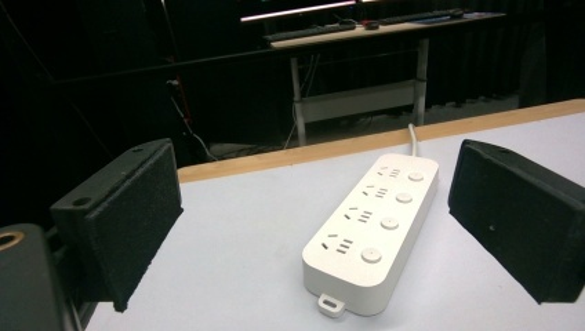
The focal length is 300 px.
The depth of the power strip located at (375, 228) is 25.7 centimetres.
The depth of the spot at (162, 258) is 29.9 centimetres.
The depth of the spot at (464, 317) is 20.9 centimetres.
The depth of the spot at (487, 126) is 51.2 centimetres.
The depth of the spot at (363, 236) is 25.0 centimetres.
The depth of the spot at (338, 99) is 183.4 centimetres.
